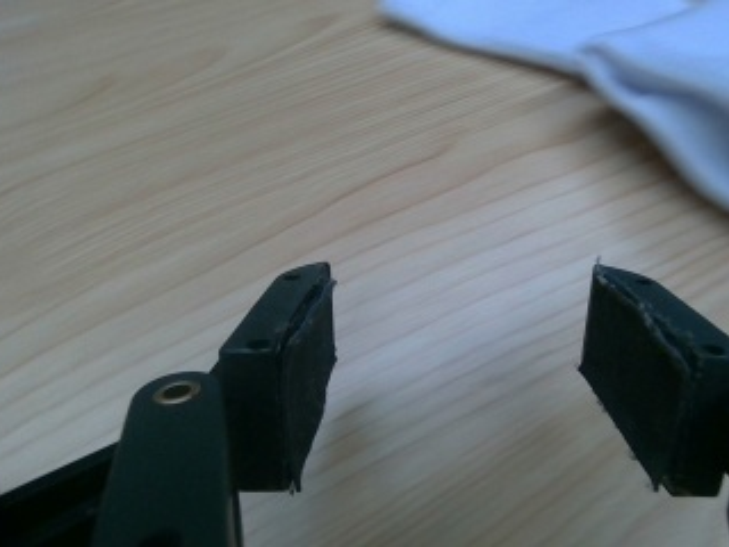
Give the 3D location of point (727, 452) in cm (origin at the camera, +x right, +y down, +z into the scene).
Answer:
(5.0, 2.5, 6.3)

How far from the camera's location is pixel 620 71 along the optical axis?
152 millimetres

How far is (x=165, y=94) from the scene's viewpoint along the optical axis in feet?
0.621

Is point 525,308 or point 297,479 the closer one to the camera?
point 297,479

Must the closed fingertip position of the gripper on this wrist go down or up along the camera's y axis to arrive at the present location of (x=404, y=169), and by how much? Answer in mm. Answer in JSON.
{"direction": "up", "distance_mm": 41}

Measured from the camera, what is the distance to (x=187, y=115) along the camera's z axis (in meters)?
0.182

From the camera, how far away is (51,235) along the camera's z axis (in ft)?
0.503

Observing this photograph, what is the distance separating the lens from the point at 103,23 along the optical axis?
0.218 meters

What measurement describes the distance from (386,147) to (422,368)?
0.080 meters

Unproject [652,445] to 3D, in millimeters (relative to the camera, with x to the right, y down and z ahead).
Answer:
(44, 26, 71)

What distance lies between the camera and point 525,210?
14.8cm

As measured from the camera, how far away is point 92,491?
66 mm

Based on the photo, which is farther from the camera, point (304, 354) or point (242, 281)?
point (242, 281)

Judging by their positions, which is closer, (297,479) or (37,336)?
(297,479)

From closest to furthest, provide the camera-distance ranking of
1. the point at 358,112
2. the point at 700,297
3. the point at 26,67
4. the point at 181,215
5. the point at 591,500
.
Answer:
the point at 591,500
the point at 700,297
the point at 181,215
the point at 358,112
the point at 26,67

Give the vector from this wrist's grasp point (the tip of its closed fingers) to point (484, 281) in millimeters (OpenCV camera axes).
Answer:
(12, -5, 22)

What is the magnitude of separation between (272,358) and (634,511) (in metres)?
0.086

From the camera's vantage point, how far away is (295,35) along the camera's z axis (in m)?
0.208

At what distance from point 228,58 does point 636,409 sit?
19.1 centimetres

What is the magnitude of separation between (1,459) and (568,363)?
0.434 ft

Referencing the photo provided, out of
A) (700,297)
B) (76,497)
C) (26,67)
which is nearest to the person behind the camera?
(76,497)

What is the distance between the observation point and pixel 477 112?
175mm

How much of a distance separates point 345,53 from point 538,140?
86 mm

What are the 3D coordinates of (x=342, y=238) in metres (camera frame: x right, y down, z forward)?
(-0.006, -0.010, 0.146)

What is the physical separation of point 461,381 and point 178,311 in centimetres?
7.6

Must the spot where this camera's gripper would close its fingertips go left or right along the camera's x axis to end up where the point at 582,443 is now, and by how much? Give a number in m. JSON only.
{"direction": "right", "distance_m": 0.029}

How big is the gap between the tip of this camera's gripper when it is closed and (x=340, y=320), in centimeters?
3.3
